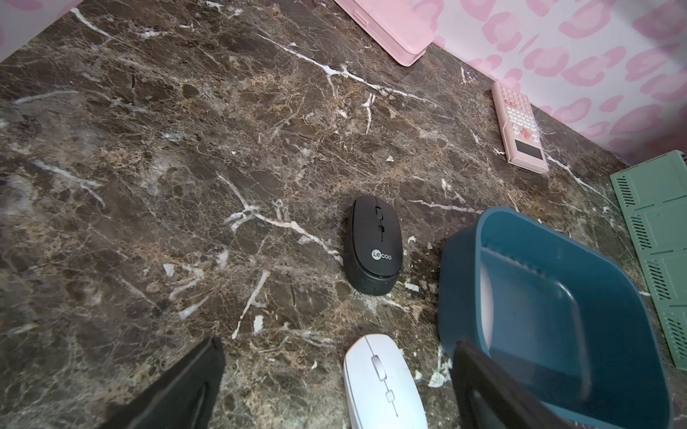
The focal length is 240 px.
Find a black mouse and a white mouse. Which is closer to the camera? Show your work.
Black mouse: pixel (373, 246), depth ≈ 22.7 cm
White mouse: pixel (383, 397), depth ≈ 18.7 cm
Comparison: 18.7 < 22.7
Closer: white mouse
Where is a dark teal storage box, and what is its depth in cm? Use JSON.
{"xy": [573, 343], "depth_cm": 30.2}
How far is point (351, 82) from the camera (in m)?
0.337
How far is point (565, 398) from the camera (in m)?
0.270
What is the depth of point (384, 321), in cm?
23.7
